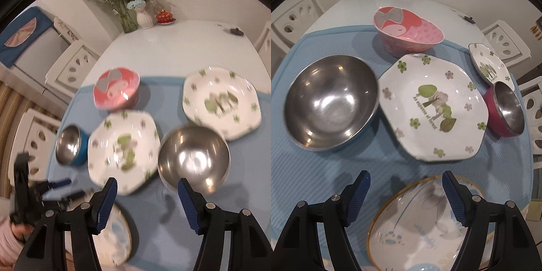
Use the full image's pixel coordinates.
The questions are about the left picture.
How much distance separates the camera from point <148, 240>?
About 18.5 cm.

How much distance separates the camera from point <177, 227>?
About 17.5 cm.

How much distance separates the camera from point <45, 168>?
About 46.0 cm.

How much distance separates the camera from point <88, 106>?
About 40.1 cm.

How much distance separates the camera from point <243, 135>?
About 18.2 cm.

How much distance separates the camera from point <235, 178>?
About 16.4 cm.

